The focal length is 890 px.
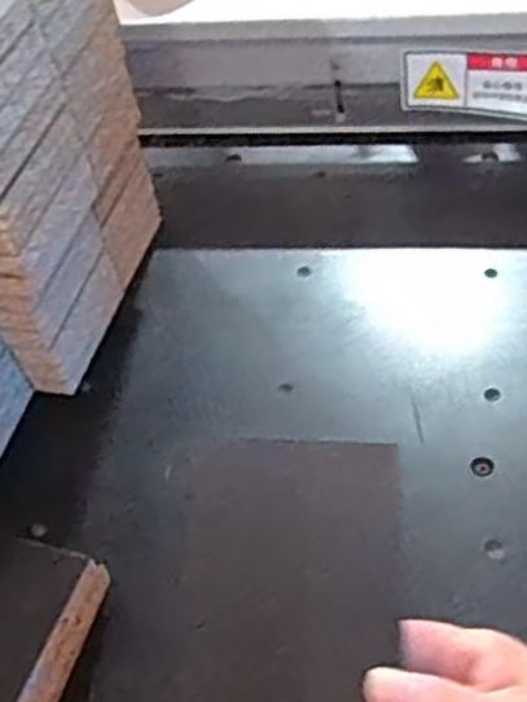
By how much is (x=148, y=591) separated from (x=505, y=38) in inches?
16.79

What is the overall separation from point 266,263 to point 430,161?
0.553 feet

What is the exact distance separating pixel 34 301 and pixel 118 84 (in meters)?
0.17

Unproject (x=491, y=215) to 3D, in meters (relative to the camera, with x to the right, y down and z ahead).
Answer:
(0.182, -0.107, 0.702)

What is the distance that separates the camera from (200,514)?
0.52 metres

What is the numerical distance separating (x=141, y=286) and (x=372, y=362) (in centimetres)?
18.6

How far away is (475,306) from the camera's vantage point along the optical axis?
0.58 m

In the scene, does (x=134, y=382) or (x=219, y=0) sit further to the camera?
(x=219, y=0)

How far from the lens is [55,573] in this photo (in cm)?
45.5

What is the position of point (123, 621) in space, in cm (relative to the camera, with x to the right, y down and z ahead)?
(-7.4, 14.5, 48.0)

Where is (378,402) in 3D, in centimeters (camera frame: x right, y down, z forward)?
(7.2, 3.2, 55.0)

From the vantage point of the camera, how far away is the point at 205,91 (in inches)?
27.17

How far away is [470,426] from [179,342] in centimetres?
20.5

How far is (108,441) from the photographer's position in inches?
22.24

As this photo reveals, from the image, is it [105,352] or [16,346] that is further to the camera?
[105,352]

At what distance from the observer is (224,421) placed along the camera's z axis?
0.56m

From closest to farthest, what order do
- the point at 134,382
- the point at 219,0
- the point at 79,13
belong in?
1. the point at 79,13
2. the point at 134,382
3. the point at 219,0

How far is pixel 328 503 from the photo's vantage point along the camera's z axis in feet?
1.68

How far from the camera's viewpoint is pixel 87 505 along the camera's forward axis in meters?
0.53

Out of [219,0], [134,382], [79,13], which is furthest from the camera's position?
[219,0]

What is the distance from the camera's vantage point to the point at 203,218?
0.75 meters

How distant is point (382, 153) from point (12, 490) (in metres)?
0.38

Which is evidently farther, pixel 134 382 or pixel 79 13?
pixel 134 382
